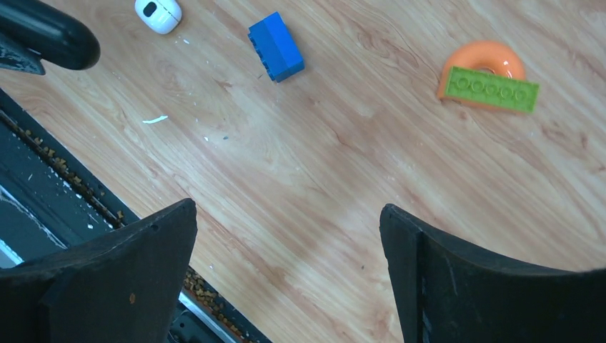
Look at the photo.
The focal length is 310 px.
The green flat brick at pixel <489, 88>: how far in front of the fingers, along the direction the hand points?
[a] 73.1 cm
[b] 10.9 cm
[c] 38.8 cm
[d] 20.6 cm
[d] 20.6 cm
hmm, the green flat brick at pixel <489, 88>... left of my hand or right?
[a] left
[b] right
[b] right
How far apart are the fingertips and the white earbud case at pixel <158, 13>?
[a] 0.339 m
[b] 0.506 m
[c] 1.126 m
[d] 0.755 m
[a] 0.339 m
